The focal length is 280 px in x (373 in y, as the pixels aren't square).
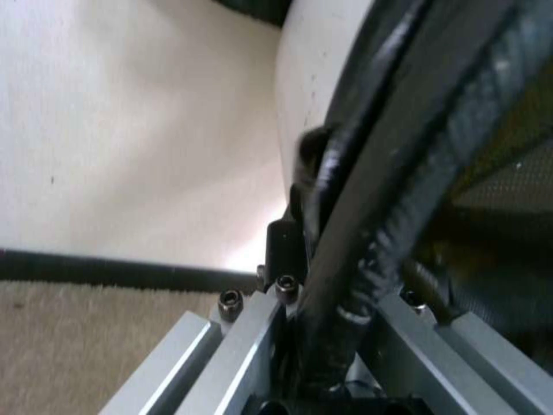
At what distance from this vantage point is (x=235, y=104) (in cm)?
33.1

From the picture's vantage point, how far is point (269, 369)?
0.282 feet

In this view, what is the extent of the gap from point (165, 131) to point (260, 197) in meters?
0.166

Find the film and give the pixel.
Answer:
[404,173]

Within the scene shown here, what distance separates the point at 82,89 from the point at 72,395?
0.312 meters

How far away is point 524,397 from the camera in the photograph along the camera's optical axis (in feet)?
0.215

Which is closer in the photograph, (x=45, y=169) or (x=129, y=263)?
(x=45, y=169)

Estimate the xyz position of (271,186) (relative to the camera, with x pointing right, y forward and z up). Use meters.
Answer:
(-0.007, 0.434, 0.027)

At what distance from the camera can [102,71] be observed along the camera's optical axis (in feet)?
0.889

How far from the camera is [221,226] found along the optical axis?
1.528 ft

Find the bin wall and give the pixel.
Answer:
[311, 75]

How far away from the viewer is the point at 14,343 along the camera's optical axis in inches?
14.94

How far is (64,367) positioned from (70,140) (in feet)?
0.820

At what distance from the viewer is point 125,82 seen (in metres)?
0.283

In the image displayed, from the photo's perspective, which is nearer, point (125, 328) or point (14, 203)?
point (14, 203)

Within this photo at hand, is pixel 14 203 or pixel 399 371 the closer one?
pixel 399 371

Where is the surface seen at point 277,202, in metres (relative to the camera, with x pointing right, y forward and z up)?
(0.002, 0.462, 0.010)

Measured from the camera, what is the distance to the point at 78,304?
44.0cm

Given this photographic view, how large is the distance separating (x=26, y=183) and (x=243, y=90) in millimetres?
268
